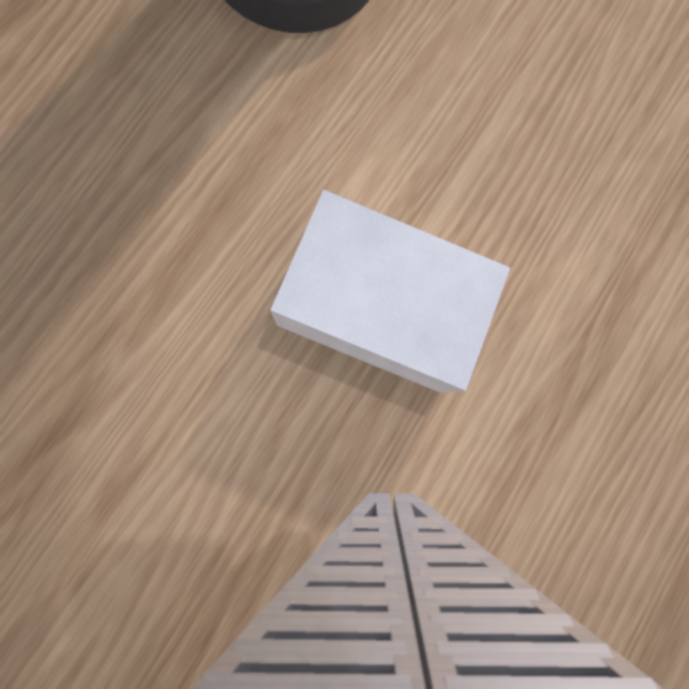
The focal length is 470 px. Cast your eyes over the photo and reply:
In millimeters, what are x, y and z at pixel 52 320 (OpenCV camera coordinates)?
(-127, -10, 204)

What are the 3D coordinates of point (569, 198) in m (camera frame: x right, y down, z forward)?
(0.110, -0.071, 0.230)

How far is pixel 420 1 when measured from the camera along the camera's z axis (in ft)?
0.78

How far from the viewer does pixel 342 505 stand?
0.667 ft

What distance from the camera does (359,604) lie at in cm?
7.1

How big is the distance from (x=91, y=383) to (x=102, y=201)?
8.2 cm

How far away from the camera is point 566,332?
8.69 inches

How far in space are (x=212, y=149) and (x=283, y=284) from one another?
0.09 meters

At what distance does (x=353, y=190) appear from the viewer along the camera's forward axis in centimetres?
22.2

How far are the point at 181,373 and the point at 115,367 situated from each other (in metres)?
0.03

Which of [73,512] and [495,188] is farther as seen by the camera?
[495,188]

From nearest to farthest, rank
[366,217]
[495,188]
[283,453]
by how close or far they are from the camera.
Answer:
[366,217] < [283,453] < [495,188]

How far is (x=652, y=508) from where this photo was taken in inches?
8.40

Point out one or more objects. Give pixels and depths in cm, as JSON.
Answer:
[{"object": "block", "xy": [389, 294], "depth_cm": 18.1}]

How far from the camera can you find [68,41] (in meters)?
0.22

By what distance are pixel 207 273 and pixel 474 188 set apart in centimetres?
13.3

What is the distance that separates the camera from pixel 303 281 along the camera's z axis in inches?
7.04

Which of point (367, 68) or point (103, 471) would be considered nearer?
point (103, 471)
